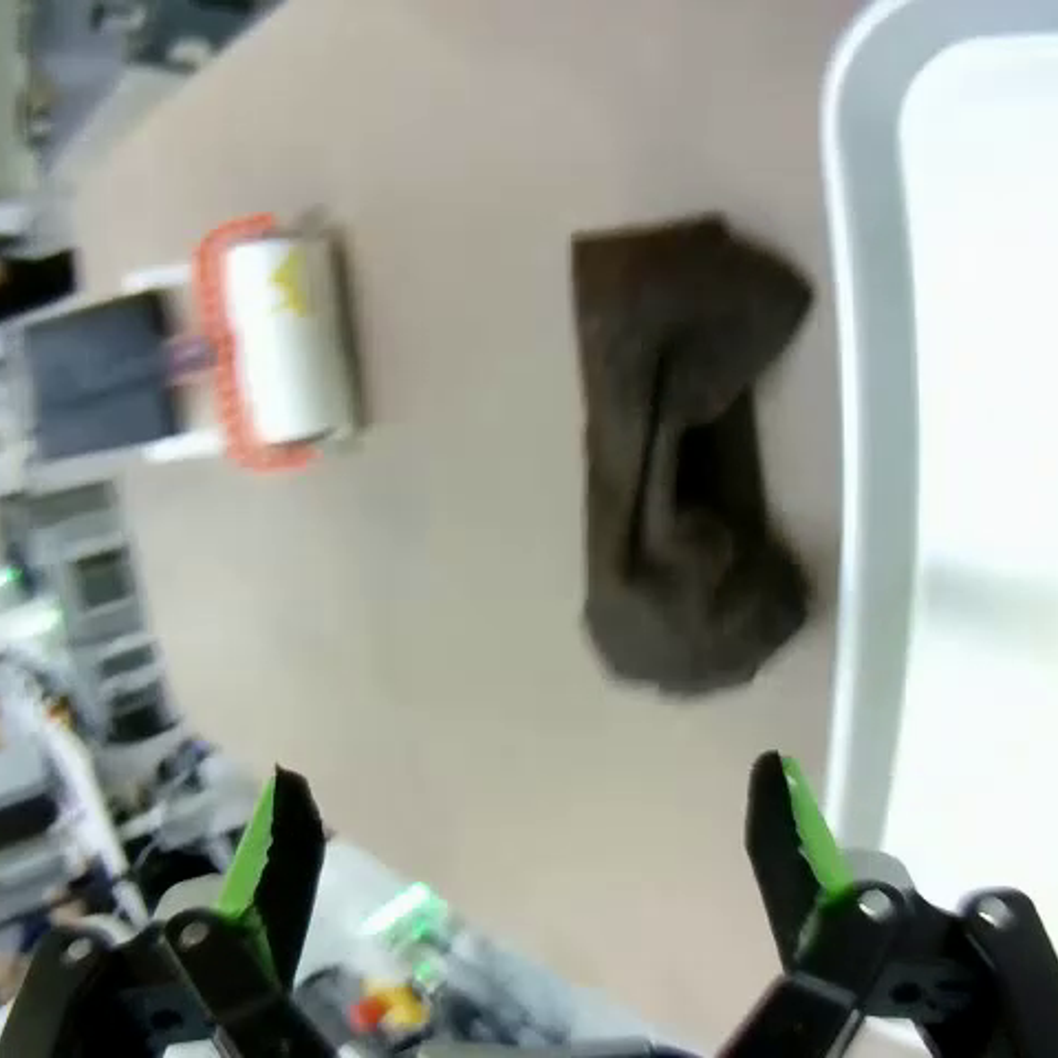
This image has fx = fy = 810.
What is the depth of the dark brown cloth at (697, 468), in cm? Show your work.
True size ≈ 16.6 cm
Edge pixels: (688, 219), (707, 693)
Size in pixels = √((707 - 688)² + (693 - 219)²) = 474 px
Depth = focal length × true size / size in pixels = 810 × 16.6 / 474 = 28.4 cm
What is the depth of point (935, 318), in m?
0.208
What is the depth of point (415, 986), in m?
0.842
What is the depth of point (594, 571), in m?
0.292
